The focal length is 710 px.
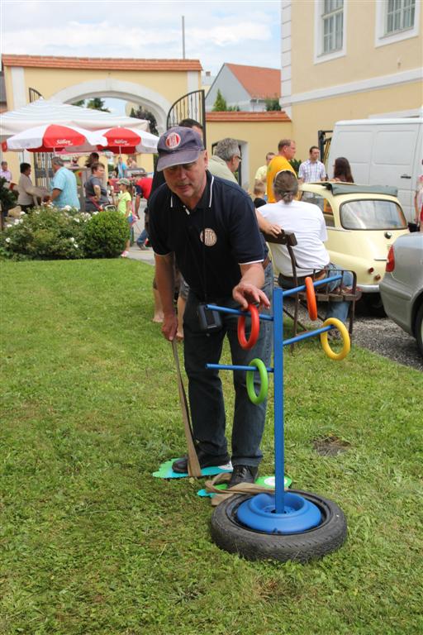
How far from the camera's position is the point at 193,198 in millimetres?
3246

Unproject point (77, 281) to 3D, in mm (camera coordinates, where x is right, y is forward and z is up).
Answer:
(-1964, 10391, 526)

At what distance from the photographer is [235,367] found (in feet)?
10.1

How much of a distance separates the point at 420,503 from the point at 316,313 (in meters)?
1.22

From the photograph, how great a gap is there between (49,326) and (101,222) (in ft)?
18.0

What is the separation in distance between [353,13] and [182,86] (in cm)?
717

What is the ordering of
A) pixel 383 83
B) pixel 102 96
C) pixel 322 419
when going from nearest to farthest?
pixel 322 419
pixel 383 83
pixel 102 96

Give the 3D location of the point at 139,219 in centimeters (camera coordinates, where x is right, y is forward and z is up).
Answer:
(-201, 1973, 272)

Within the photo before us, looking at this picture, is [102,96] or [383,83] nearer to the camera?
[383,83]

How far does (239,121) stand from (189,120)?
1888 cm

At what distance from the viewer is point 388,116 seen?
18547 millimetres

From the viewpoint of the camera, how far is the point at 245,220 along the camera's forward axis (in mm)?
3256

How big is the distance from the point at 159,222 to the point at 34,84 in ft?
72.0

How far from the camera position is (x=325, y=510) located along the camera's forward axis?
3.21m

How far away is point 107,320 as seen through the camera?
790 centimetres

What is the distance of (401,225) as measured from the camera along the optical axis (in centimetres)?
916

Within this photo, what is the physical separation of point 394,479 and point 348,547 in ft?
2.65

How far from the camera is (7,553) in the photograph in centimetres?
315

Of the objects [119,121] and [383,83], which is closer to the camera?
[119,121]

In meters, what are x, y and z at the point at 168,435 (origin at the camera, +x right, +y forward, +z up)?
(-0.27, 4.47, -0.74)

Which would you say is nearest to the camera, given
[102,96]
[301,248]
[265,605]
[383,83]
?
[265,605]

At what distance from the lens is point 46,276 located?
10797mm

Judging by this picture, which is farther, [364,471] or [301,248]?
[301,248]
